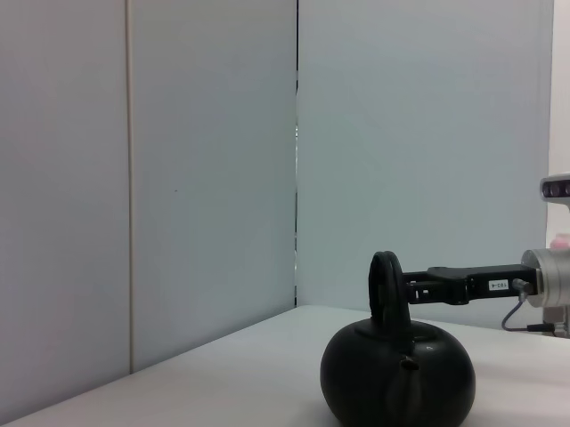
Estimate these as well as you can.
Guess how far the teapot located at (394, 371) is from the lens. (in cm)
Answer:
~41.3 centimeters.
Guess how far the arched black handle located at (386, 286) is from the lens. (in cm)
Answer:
~46.3 centimeters.
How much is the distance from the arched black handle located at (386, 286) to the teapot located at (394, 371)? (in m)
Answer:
~0.076 meters.
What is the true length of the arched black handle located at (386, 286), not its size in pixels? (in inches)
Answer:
~3.0 inches.
